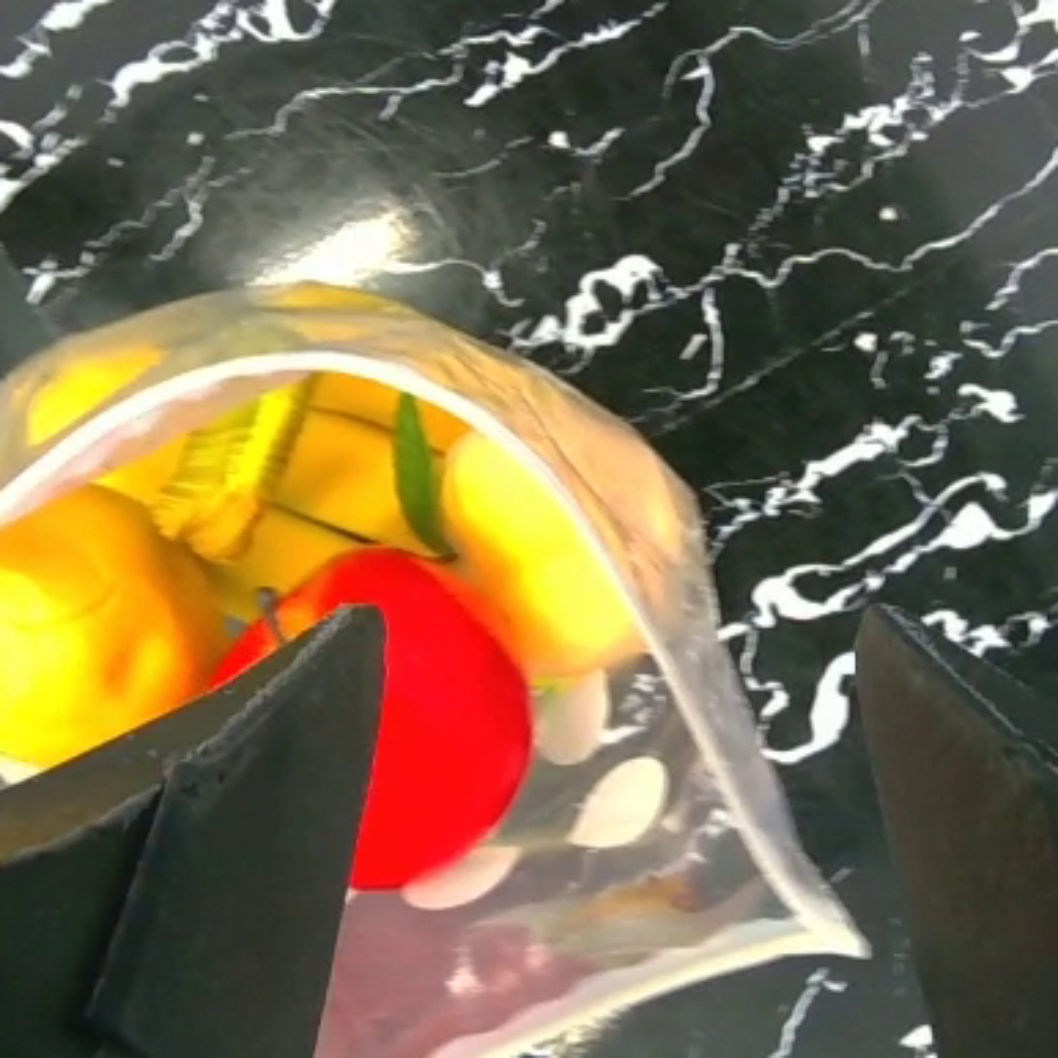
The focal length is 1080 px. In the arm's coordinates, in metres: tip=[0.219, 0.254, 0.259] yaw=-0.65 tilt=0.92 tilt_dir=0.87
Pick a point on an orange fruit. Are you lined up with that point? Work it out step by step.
Orange fruit: at (56, 615)
Where the gripper would land if lowered straight down: (588, 573)
Error right in the picture ≈ -0.114 m
Error up in the picture ≈ -0.002 m
Picture right, in the arm's axes = (cos(yaw), sin(yaw)) = (cos(-0.65), sin(-0.65)) = (0.796, -0.605)
Picture up, in the arm's axes = (-sin(yaw), cos(yaw)) = (0.605, 0.796)
Move = error right * picture right + error up * picture up = -0.114 * (0.796, -0.605) + (-0.002) * (0.605, 0.796) = (-0.092, 0.067) m
New position = tip + move = (0.219, 0.254) + (-0.092, 0.067) = (0.127, 0.321) m
Length of the move = sqrt((-0.092)^2 + 0.067^2) = 0.114 m
Lined up (within 0.02 m)? 0.114 >= 0.02, so no
